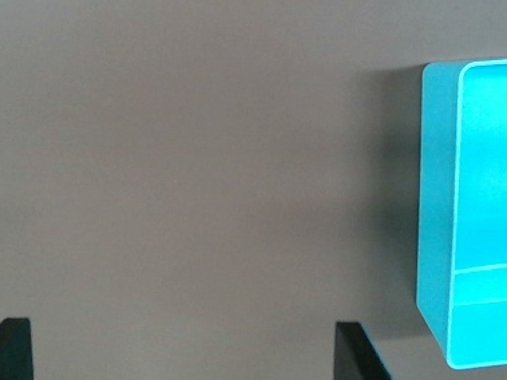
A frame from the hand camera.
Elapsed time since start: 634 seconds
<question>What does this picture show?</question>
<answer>A bright blue open container sits at the right edge of a plain greyish-brown surface, with two dark gripper fingertips visible along the bottom.</answer>
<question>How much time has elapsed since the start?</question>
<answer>634 seconds</answer>
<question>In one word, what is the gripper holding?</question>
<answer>Nothing</answer>
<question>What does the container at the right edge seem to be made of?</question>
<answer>Probably plastic</answer>
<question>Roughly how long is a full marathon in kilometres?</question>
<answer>About 42 kilometres</answer>
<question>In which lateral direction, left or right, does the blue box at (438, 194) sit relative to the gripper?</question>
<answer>right</answer>
